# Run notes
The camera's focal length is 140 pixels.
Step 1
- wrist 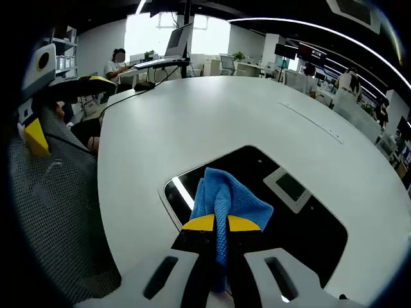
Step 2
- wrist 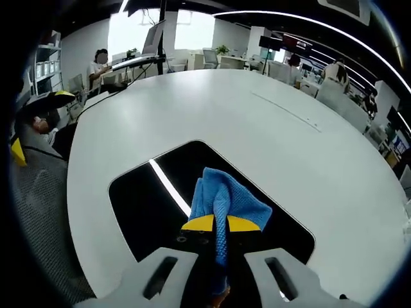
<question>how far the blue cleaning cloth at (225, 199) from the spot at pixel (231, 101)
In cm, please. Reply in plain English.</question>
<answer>Estimated: 30 cm.</answer>
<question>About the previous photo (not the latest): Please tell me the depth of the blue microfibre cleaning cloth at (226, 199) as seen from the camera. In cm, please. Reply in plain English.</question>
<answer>It's about 12 cm away.</answer>
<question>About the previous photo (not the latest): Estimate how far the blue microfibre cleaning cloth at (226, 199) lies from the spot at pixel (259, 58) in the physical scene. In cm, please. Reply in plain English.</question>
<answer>approx 717 cm</answer>
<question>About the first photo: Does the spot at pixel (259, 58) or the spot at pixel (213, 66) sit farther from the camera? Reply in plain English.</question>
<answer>The spot at pixel (259, 58), it's more distant.</answer>
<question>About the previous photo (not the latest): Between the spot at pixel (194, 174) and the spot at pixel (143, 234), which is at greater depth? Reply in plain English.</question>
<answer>The spot at pixel (194, 174) is further.</answer>
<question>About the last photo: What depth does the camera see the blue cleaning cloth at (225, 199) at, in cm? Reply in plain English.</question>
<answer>Its depth is about 12 cm.</answer>
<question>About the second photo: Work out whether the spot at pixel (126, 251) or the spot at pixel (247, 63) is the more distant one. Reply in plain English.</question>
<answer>The spot at pixel (247, 63).</answer>
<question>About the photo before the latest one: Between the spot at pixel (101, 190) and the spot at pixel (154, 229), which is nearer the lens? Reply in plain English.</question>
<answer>Should be the spot at pixel (154, 229).</answer>
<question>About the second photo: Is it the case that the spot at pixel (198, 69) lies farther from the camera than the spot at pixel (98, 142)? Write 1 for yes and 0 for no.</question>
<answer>1</answer>
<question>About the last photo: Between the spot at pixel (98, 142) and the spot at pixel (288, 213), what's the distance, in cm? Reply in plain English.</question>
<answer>34 cm or so.</answer>
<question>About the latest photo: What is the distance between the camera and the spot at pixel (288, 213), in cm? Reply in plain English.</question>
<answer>I'd estimate 13 cm.</answer>
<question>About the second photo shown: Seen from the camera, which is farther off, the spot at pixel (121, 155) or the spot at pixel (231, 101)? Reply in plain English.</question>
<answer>Looks like the spot at pixel (231, 101).</answer>
